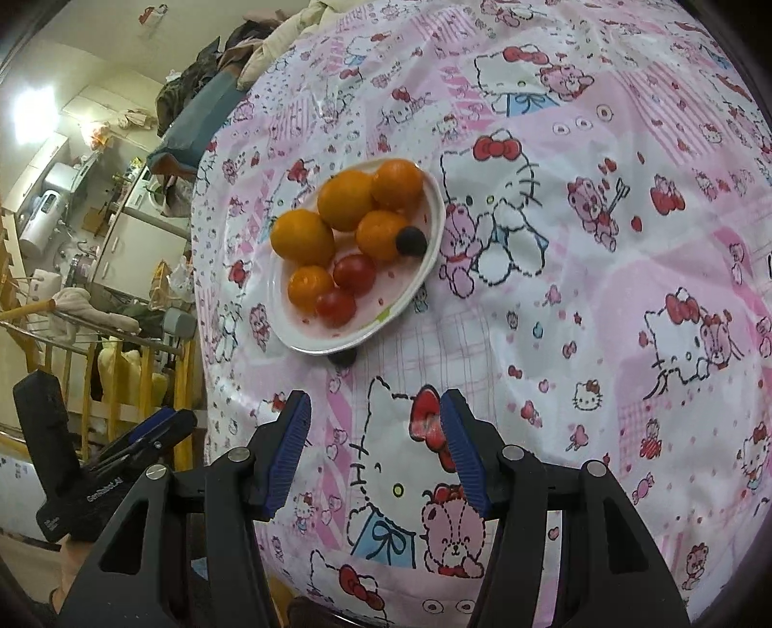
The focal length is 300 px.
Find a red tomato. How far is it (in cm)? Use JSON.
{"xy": [355, 271], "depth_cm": 23.6}
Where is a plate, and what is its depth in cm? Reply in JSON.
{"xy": [398, 282], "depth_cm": 23.4}
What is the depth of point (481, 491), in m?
0.07
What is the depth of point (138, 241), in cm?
185.7
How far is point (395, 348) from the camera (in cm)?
21.7
